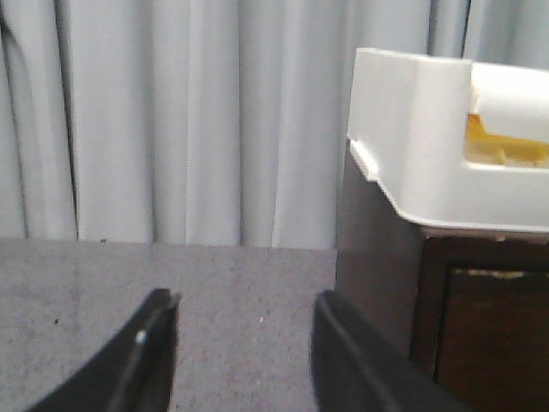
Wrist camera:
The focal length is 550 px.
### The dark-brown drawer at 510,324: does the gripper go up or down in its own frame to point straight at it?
To aim directly at the dark-brown drawer at 510,324, the end effector must shift, in its own frame, down.

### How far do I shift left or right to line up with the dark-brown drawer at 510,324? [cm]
12.0 centimetres right to line up with the dark-brown drawer at 510,324.

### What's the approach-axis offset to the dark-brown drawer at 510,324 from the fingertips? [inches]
Roughly 4.3 inches ahead of the tips.

